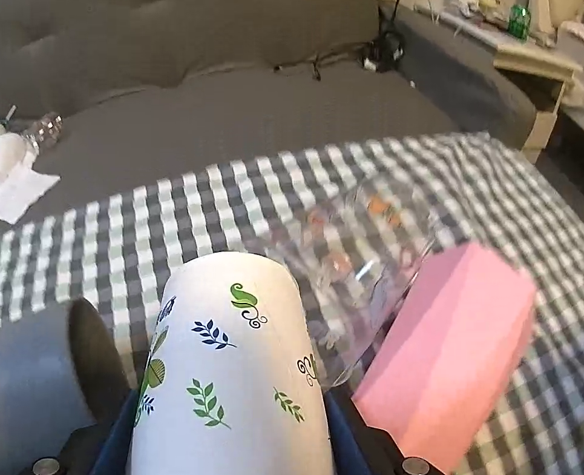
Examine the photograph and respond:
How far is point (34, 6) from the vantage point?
61.8cm

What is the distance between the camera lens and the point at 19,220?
1.752ft

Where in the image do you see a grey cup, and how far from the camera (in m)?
(2,388), 0.093 m

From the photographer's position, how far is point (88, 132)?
71.3 centimetres

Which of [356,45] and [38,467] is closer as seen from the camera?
[38,467]

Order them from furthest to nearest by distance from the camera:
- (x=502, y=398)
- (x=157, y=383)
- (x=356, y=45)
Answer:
(x=356, y=45)
(x=502, y=398)
(x=157, y=383)

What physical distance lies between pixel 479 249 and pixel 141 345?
17.3 centimetres

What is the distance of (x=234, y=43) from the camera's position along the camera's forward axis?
851mm

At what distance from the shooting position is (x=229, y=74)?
34.01 inches

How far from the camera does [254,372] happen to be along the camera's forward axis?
0.281 feet

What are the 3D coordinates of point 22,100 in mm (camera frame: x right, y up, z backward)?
(-660, 391, -729)

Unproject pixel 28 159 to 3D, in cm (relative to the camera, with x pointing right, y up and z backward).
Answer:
(-55.5, 19.7, -65.4)

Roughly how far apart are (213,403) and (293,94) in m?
0.795

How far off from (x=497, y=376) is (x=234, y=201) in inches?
7.61

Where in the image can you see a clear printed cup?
(359, 261)

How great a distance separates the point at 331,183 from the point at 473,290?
147 millimetres

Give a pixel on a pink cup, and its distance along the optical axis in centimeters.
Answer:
(443,352), 12.4 centimeters

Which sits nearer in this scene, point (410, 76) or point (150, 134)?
point (150, 134)

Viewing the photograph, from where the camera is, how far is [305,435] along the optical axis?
0.262ft

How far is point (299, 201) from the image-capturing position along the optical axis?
25.4 centimetres
